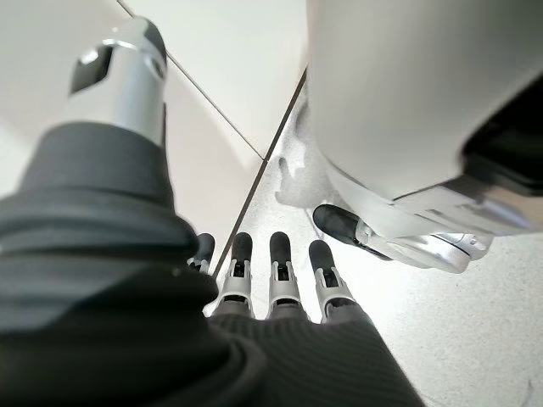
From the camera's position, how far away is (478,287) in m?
0.55

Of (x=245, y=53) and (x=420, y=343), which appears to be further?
(x=420, y=343)

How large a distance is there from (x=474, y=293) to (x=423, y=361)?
171 mm

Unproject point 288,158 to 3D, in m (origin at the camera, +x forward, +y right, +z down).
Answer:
(0.669, 0.088, -0.076)

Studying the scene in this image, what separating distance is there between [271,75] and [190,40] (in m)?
0.22

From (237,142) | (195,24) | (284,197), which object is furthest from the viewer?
(284,197)

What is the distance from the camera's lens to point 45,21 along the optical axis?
6.75 inches

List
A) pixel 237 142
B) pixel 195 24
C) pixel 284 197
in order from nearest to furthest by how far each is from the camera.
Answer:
pixel 195 24 → pixel 237 142 → pixel 284 197

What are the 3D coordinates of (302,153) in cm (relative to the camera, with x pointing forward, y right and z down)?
(66.3, 12.3, -8.7)

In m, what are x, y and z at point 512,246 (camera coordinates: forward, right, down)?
(0.549, 0.519, 0.117)

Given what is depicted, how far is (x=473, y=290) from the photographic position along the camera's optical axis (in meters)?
0.55

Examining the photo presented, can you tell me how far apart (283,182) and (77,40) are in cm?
52.1

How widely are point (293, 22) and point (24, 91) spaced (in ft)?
1.42

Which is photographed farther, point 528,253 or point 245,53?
point 528,253

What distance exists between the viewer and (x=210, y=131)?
1.221ft

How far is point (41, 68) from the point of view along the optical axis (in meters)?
0.18

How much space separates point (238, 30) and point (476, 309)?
0.67 m

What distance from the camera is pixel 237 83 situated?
38.7 cm

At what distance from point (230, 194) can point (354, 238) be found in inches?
11.39

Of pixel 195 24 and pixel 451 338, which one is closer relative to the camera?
pixel 195 24

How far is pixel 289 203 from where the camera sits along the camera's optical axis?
65.4 cm

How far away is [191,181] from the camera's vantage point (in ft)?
1.24

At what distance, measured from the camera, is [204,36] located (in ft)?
0.97
